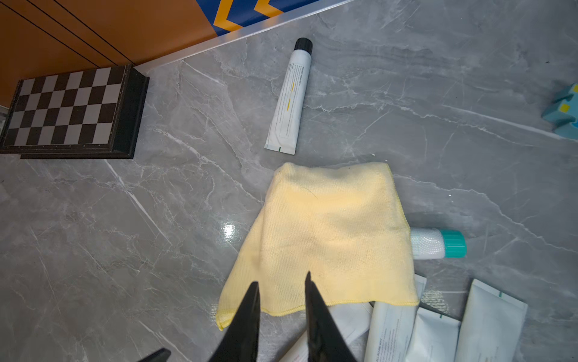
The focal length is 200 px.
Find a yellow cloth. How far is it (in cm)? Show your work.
Position in the image: (330, 227)
Edge pixels: (241, 248), (408, 227)
Size in the image = √((408 - 241)² + (248 - 227)²) = 168 px
Physical size ≈ 21.3 cm
Depth = focal length · physical size / size in the image = 200 · 21.3 / 168 = 25.4 cm
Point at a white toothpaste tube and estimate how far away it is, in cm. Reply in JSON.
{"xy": [284, 130], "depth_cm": 30.5}
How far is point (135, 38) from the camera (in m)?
0.397
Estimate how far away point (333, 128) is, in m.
0.300
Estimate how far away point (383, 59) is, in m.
0.301
